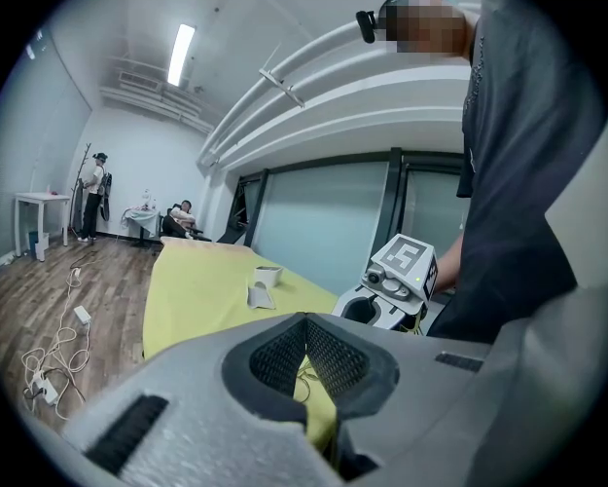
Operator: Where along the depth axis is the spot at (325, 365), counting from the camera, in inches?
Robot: 3.1
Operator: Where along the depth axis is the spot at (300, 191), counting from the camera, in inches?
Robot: 63.7
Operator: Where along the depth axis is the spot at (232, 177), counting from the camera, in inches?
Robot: 96.6
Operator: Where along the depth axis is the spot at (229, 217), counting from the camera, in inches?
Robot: 100.0
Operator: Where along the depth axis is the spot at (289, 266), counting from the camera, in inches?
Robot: 62.4
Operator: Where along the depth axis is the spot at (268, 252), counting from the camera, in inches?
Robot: 71.7
